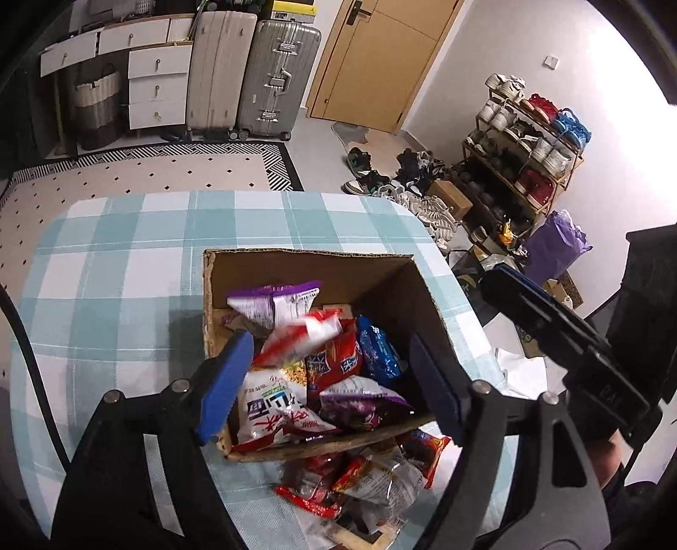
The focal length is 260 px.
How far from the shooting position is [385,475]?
154 mm

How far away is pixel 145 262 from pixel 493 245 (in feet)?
3.99

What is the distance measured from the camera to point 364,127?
6.872 feet

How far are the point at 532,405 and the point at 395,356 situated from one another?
0.19 m

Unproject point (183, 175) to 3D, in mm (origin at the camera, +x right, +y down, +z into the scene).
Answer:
(-685, -423, 1021)

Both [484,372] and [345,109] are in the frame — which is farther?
[345,109]

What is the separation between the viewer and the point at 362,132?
197.3cm

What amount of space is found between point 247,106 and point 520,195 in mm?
1586

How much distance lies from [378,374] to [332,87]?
6.875 feet

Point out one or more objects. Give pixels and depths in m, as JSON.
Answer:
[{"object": "blue-and-white cloth", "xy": [127, 275], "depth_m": 0.249}, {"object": "red-and-white packet", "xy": [305, 336], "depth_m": 0.189}, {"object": "shoe rack", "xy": [529, 148], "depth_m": 0.975}, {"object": "patterned rug", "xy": [148, 174], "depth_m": 0.957}, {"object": "open cardboard box", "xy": [427, 296], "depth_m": 0.240}]

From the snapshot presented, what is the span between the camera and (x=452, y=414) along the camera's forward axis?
67 mm

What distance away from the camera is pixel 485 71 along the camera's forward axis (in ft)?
4.27

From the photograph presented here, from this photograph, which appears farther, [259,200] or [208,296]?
[259,200]

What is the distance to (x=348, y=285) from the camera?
274mm

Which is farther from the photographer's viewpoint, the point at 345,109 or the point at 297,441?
the point at 345,109

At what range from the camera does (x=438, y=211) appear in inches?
50.99

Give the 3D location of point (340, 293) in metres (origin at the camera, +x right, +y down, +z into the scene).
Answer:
(0.011, 0.030, 0.286)

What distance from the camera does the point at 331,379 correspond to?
8.53 inches
